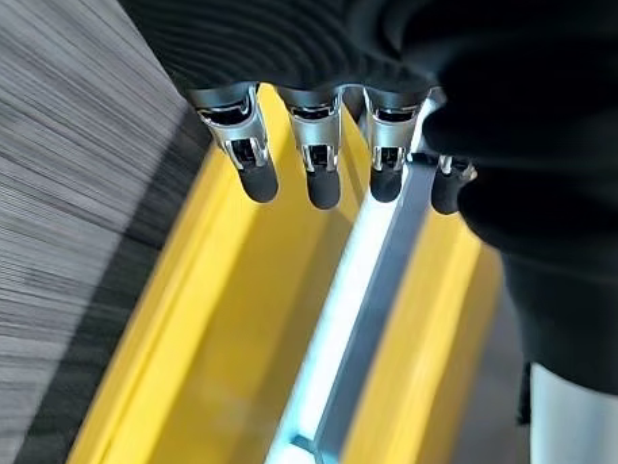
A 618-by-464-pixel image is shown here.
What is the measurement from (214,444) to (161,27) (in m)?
0.572

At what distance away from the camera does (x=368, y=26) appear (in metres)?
0.068

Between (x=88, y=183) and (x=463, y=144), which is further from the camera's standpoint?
(x=88, y=183)

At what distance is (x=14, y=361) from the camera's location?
45.8cm

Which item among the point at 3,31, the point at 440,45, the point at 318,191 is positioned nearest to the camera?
the point at 440,45

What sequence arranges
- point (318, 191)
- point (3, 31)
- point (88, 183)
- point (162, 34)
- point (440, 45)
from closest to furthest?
point (440, 45) < point (162, 34) < point (318, 191) < point (3, 31) < point (88, 183)

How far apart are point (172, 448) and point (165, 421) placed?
0.042 m

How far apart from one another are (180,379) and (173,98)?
1.188 feet

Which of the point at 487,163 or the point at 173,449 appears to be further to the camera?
the point at 173,449

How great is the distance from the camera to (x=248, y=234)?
0.562 metres

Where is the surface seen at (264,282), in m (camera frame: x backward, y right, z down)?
(-0.605, -0.063, 0.072)

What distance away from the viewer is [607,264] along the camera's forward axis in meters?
0.048

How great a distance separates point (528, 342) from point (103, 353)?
57.2cm

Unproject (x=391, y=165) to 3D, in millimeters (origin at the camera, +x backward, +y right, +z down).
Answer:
(-176, 34, -27)

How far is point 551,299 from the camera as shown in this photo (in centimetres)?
5.6

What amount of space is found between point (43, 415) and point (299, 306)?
367mm

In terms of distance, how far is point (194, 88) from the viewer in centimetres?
11.5

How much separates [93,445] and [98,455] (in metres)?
0.010

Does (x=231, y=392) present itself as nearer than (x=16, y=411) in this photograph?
No

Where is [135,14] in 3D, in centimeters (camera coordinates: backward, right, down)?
(-9.1, -3.3, -4.1)

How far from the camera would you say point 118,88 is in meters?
0.540

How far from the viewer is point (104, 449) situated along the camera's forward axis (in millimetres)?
412

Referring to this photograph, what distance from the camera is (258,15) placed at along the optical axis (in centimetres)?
8.1
